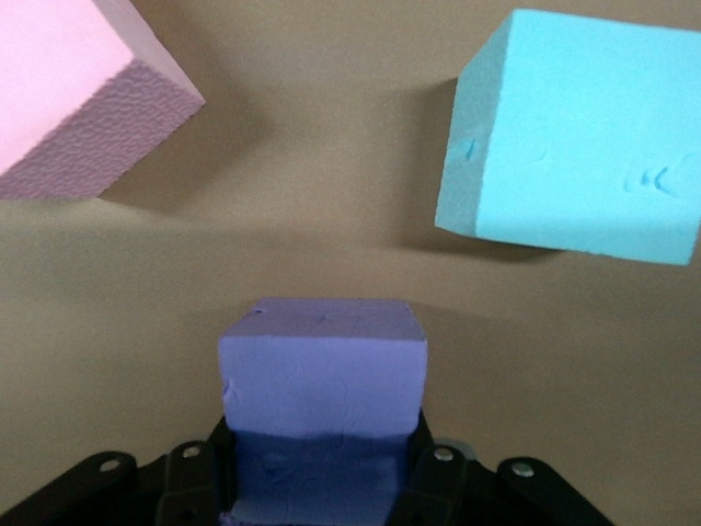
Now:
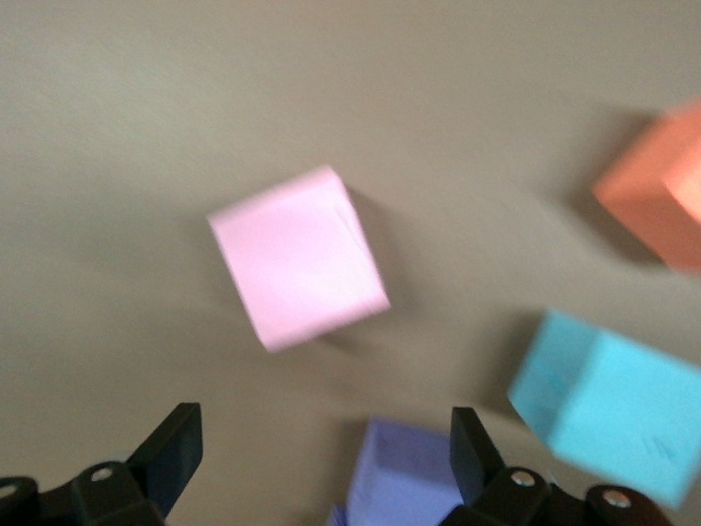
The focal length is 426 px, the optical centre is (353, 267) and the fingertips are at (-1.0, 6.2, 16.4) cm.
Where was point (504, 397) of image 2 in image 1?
[434, 228]
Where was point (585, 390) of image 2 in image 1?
[502, 111]
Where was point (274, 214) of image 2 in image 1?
out of view
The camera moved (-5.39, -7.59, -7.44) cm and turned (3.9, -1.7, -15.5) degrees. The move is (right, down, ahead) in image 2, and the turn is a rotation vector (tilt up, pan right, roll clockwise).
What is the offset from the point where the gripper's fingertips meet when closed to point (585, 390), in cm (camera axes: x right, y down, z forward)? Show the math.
Same point in image 1: (502, 111)
Lens distortion: small
Corrected for the turn = (502, 111) rotated by (-3.9, 1.7, 15.5) degrees = (546, 188)
Shift in y = 188 − 390 = -202 px
Pixels from centre = 188 − 267 = -79 px
Depth = (focal length × move down − pixels from centre × move ahead) / shift = (426 × (-7.59) − (-79) × (-7.44)) / (-202) = (-3233.34 − 587.76) / (-202) = -3821.1 / (-202) = 18.9 cm
Right of the camera = (x − centre x) × depth / focal length = (585 − 353) × 18.9 / 426 = 10.3 cm
Down from the camera = (y − centre y) × depth / focal length = (390 − 267) × 18.9 / 426 = 5.5 cm
Offset = (right, down, depth) − fingertips = (10.3, 5.5, 18.9) − (-1.0, 6.2, 16.4) = (11.3, -0.7, 2.5) cm
Between the fingers? no
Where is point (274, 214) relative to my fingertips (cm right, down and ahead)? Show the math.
Same point in image 1: out of view, so can't triangulate
Depth by eye ≈ 18.7 cm
Right of the camera = (x − centre x) × depth / focal length = (274 − 353) × 18.7 / 426 = -3.5 cm
Down from the camera = (y − centre y) × depth / focal length = (214 − 267) × 18.7 / 426 = -2.3 cm
Offset = (right, down, depth) − fingertips = (-3.5, -2.3, 18.7) − (-1.0, 6.2, 16.4) = (-2.5, -8.5, 2.3) cm
Between the fingers? no
